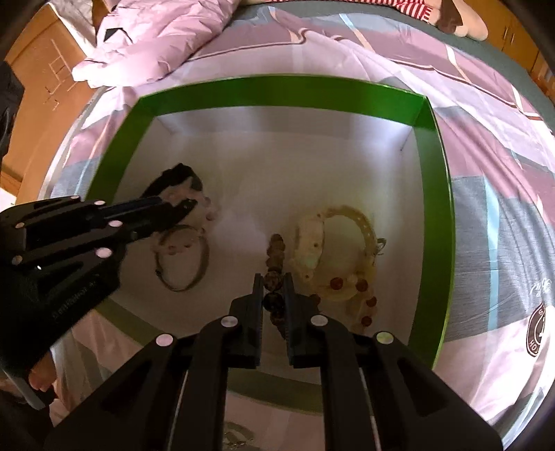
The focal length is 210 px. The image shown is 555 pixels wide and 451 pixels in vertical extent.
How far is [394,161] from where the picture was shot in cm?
17.1

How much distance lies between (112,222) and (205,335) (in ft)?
0.273

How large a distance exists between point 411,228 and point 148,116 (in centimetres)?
27.8

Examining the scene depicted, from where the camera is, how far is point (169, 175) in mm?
186

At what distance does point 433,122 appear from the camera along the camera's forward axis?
0.101 meters

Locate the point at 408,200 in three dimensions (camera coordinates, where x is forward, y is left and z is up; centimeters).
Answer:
(14.2, -10.5, 2.0)

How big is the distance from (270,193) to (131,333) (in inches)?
6.09

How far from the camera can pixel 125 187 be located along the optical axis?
186mm

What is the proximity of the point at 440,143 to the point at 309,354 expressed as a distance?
0.136 meters

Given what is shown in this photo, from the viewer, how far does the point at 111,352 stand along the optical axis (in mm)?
163

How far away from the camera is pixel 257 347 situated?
6.6 centimetres

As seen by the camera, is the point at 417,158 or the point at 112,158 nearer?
the point at 417,158

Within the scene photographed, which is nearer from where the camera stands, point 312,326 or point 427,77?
point 312,326

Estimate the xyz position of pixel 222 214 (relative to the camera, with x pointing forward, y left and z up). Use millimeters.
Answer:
(185, 45, 10)

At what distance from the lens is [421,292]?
0.335 feet

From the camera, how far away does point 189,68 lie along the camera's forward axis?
302 mm

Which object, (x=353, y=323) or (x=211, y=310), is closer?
(x=353, y=323)

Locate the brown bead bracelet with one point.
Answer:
[276,250]

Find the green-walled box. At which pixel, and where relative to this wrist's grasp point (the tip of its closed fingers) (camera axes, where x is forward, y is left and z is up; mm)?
(437, 194), offset (-28, -98, 56)
